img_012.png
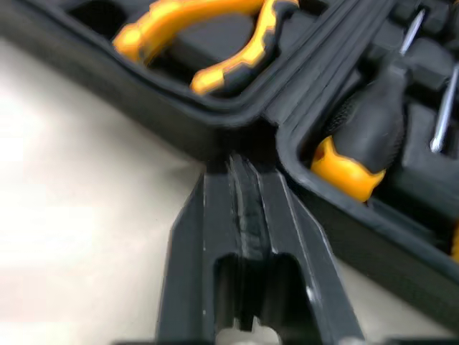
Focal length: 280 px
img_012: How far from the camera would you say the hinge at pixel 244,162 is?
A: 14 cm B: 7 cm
B
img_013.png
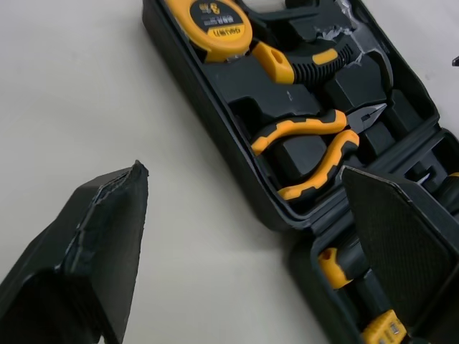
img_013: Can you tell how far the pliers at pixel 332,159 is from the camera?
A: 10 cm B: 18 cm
B
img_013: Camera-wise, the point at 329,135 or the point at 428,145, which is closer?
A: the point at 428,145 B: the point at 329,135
B
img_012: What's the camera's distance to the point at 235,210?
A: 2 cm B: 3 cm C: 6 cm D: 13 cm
C
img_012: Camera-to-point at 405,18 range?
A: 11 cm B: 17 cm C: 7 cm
B
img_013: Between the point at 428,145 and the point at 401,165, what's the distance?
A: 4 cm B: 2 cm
A
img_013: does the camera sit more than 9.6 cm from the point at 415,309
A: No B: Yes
A
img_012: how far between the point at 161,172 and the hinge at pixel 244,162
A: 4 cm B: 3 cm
A
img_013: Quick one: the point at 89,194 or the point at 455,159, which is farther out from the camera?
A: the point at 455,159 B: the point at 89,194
A
